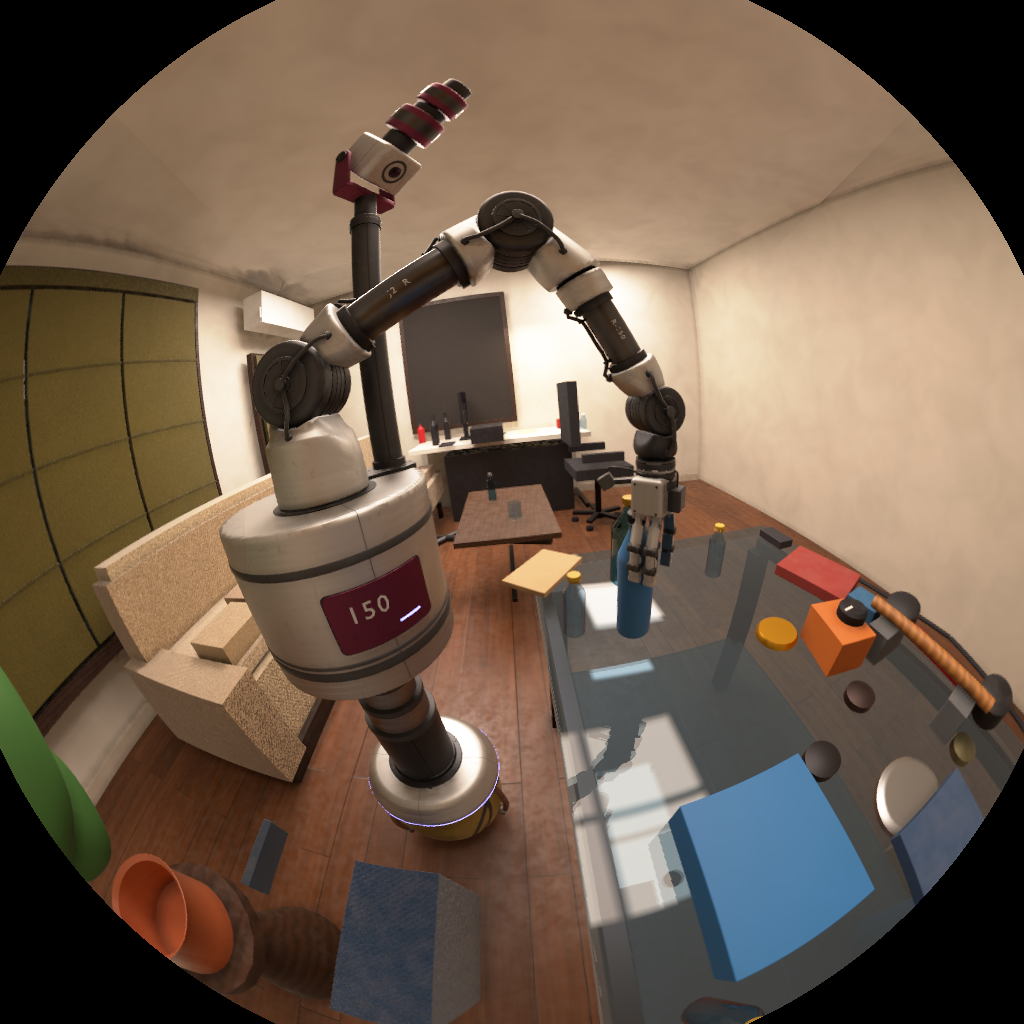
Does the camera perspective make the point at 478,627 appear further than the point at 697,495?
No

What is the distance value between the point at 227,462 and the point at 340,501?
104.25 inches

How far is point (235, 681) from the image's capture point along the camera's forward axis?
0.730m

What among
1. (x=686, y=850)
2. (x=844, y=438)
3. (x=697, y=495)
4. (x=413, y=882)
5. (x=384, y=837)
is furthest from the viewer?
(x=697, y=495)

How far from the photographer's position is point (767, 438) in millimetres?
2574

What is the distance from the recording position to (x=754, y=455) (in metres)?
2.822

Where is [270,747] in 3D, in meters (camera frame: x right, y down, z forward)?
(-0.836, 0.815, 0.763)

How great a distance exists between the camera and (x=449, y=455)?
329.3 cm

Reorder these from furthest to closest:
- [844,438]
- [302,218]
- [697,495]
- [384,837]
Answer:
1. [697,495]
2. [844,438]
3. [302,218]
4. [384,837]

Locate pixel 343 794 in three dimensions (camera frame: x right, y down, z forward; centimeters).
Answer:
(-62.5, 104.8, 84.1)

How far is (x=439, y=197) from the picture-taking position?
162.9cm

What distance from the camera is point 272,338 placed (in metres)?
2.515

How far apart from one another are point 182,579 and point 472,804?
1530mm

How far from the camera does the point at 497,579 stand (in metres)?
2.307

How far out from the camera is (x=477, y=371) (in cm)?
348.6

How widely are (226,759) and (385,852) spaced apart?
0.801 m

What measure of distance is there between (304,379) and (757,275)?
3.679m

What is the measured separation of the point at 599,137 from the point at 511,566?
2.756 m

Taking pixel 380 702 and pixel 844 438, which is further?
pixel 844 438

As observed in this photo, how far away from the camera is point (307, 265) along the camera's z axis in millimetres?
2121

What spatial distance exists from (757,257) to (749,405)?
1529mm

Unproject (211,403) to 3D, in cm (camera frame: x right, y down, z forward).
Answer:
(-231.8, -83.7, 180.1)

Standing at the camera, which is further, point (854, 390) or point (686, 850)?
point (854, 390)
